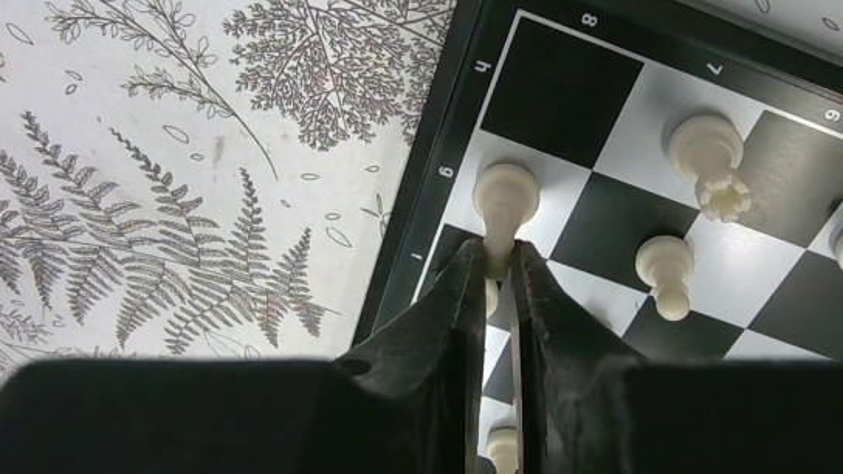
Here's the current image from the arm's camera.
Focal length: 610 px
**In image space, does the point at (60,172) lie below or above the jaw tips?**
Above.

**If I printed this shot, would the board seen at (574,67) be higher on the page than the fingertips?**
Yes.

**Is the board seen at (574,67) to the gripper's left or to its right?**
Right.

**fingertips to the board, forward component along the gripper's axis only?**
Approx. 3.4 cm.

